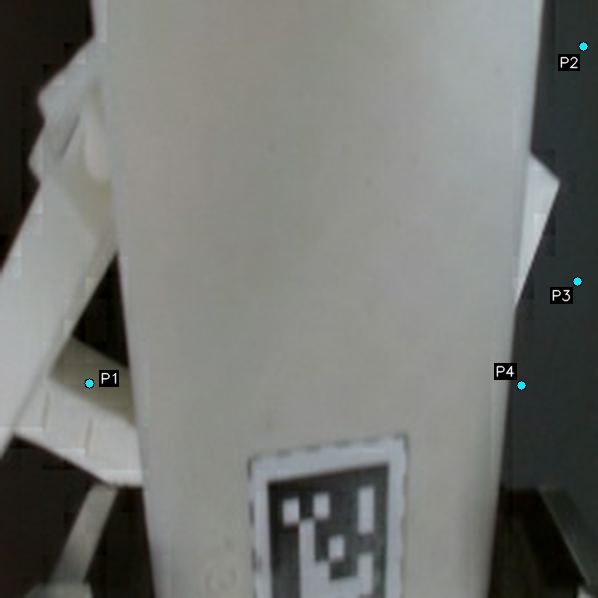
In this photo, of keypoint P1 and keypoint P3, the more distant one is keypoint P3.
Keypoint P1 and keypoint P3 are 28.1 cm apart.
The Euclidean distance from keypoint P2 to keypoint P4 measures 11.6 cm.
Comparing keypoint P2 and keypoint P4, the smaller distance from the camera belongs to keypoint P2.
